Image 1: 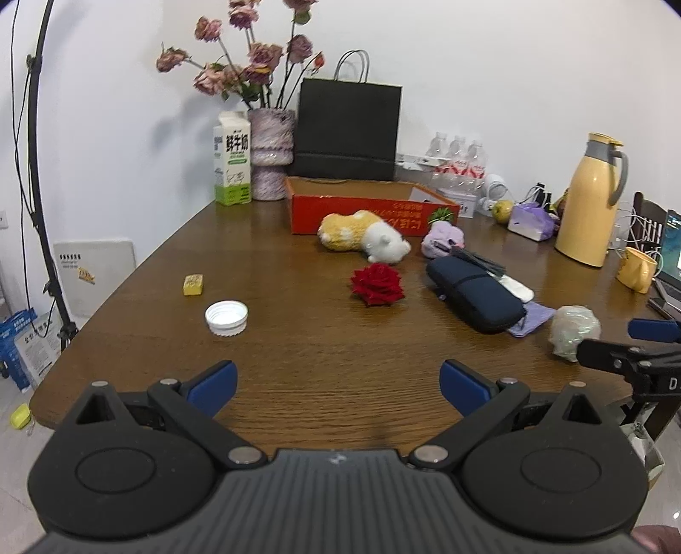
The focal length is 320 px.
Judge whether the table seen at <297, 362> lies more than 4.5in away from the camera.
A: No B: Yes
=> B: Yes
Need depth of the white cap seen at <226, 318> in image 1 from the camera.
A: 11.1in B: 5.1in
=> A: 11.1in
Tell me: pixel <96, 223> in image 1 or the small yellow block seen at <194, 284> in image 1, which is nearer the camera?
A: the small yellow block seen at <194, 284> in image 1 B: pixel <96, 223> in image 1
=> A: the small yellow block seen at <194, 284> in image 1
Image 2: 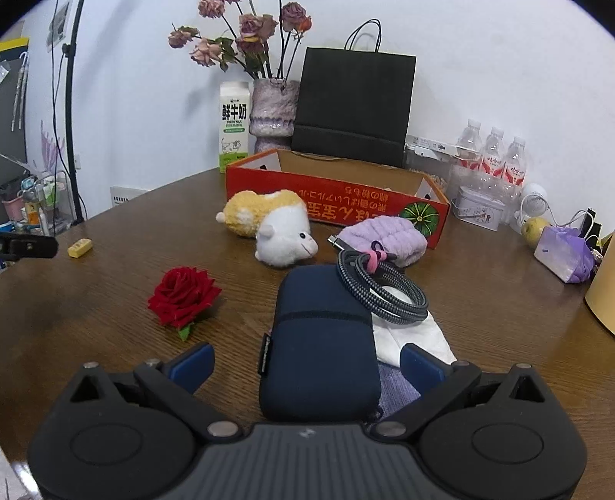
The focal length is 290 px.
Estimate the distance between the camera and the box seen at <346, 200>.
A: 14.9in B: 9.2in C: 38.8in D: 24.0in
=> A: 14.9in
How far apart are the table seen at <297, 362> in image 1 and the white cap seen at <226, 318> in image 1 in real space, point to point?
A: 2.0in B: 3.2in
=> B: 3.2in
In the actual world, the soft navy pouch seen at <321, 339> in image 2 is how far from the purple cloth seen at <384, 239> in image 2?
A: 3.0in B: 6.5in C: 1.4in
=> B: 6.5in
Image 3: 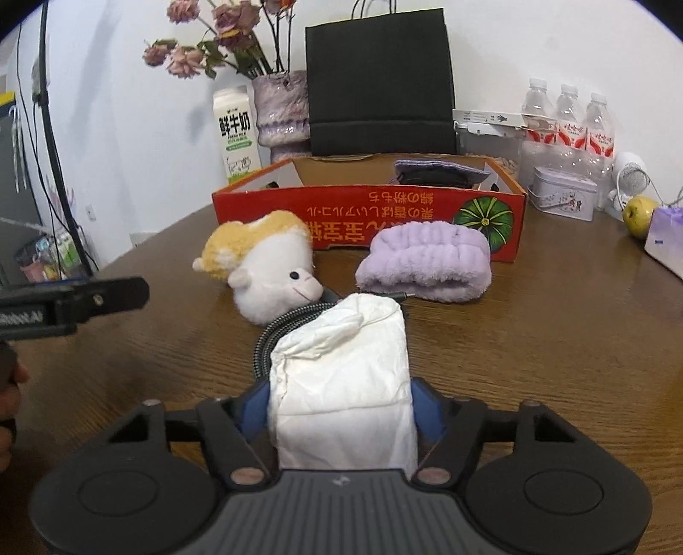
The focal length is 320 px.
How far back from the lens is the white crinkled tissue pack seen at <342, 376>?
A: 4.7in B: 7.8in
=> A: 4.7in
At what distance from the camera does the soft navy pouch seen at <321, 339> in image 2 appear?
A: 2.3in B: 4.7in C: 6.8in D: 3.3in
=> C: 6.8in
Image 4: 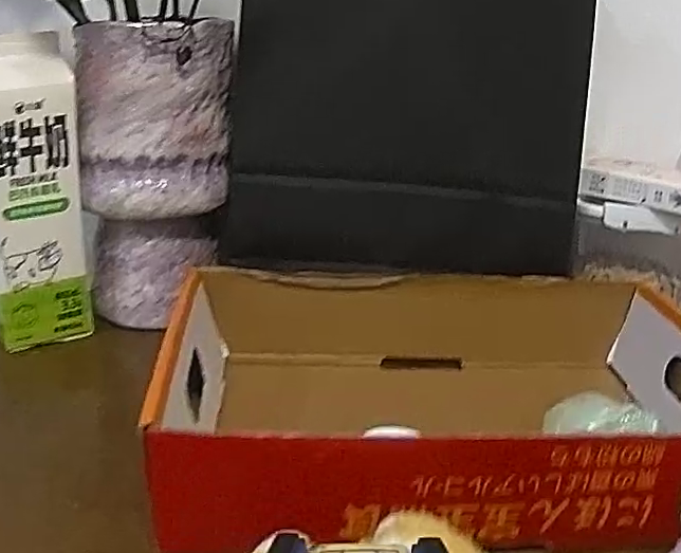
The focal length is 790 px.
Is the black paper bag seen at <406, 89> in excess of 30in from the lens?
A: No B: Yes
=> A: No
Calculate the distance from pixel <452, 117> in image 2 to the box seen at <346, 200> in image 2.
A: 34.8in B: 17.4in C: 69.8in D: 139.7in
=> B: 17.4in
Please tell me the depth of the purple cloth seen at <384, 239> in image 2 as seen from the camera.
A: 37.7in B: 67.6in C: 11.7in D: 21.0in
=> C: 11.7in
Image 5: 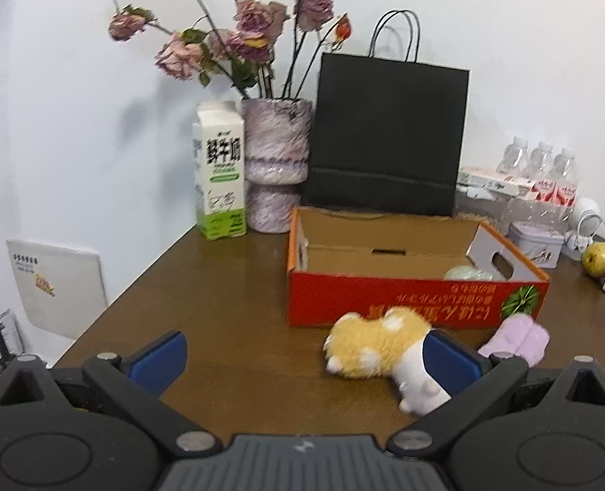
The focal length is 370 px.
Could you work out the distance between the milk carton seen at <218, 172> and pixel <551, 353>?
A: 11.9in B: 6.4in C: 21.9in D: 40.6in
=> C: 21.9in
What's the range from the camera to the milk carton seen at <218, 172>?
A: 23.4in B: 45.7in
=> A: 23.4in
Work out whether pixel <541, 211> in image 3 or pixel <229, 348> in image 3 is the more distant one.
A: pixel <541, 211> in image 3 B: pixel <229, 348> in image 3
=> A: pixel <541, 211> in image 3
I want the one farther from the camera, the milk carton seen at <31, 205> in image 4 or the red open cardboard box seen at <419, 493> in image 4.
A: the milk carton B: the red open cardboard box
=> A: the milk carton
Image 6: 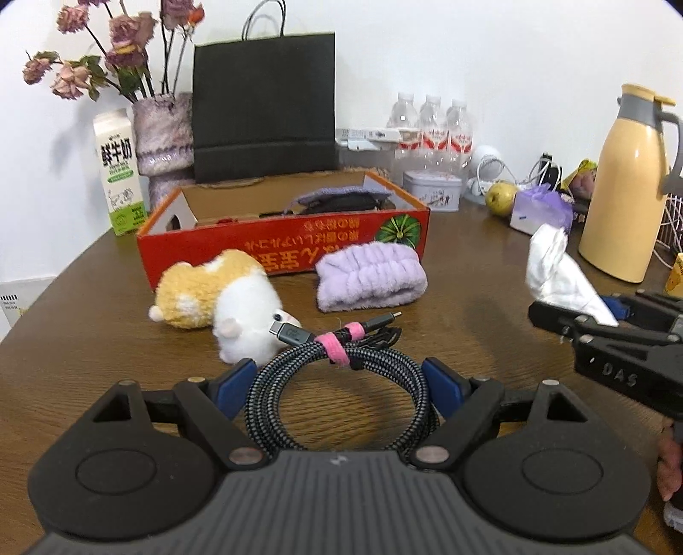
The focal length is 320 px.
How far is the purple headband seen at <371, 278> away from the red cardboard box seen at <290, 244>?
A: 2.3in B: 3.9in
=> B: 3.9in
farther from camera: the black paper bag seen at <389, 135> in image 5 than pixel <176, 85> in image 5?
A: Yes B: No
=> B: No
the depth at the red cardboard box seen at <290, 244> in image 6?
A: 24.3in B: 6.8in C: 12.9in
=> C: 12.9in
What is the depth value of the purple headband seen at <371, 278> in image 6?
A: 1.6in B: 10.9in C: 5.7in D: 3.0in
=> B: 10.9in
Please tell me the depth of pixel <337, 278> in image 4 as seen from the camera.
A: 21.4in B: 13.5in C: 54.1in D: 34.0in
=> A: 21.4in
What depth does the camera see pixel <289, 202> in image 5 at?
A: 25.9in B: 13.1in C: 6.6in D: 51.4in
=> A: 25.9in
